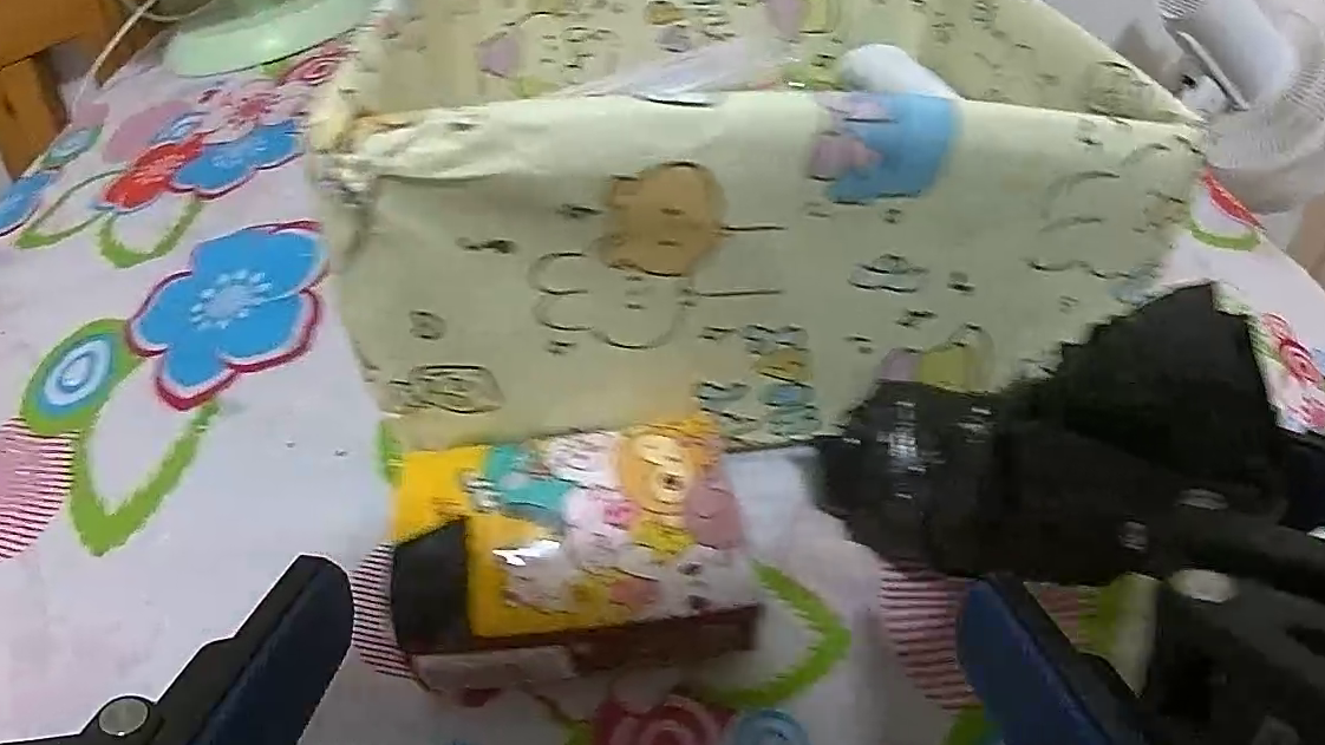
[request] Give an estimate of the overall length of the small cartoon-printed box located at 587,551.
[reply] 0.071 meters
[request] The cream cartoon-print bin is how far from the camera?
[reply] 0.126 meters
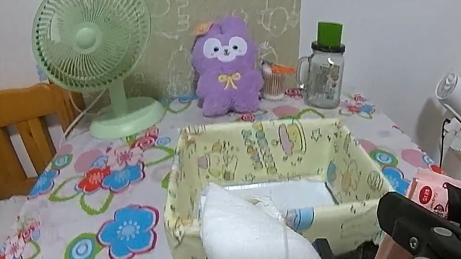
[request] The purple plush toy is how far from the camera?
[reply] 0.539 meters
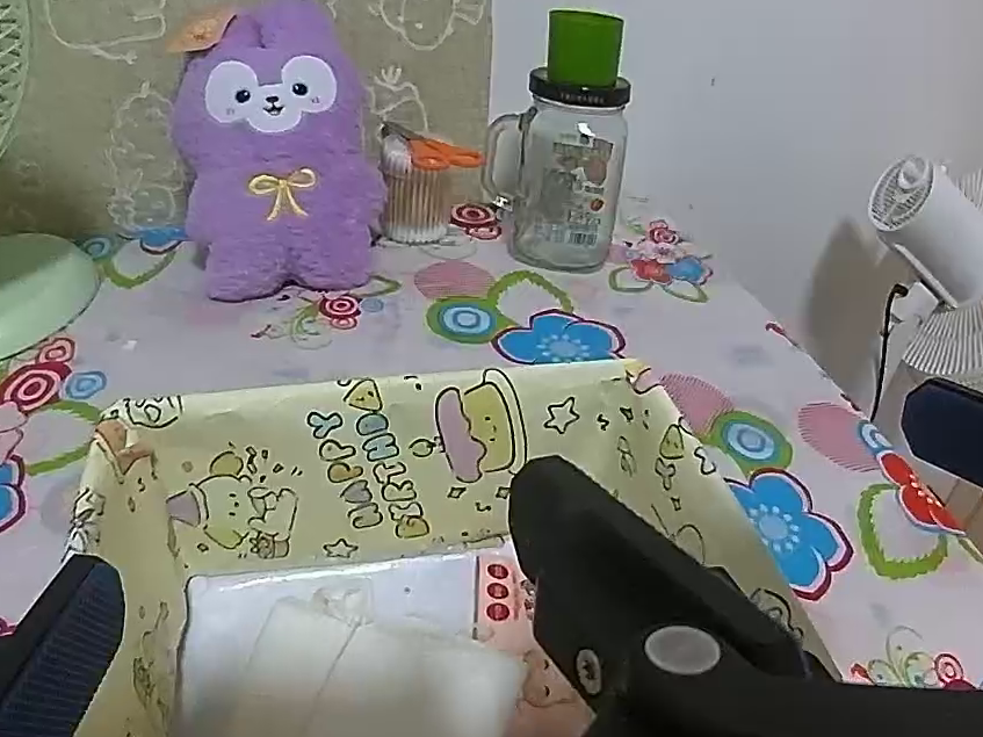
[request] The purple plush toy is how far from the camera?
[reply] 0.454 meters
